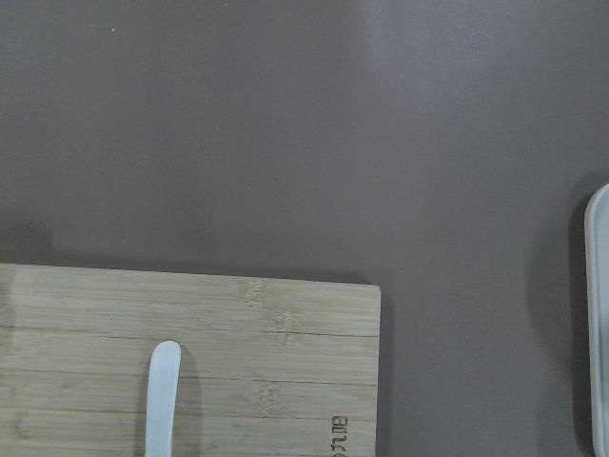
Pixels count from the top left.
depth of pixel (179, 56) about 314 mm
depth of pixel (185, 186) about 305 mm
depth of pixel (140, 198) about 301 mm
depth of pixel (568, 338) about 318 mm
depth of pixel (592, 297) about 316 mm
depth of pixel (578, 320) about 320 mm
